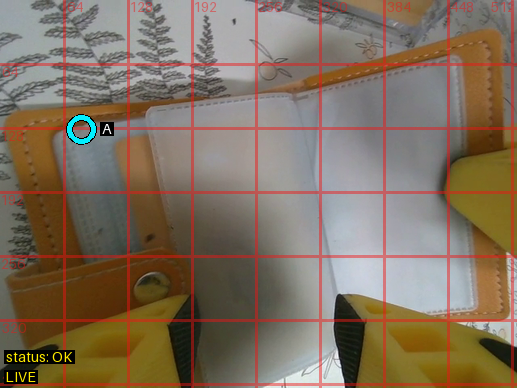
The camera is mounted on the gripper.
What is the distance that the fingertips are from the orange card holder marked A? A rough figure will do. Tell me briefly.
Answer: I estimate 0.07 metres.
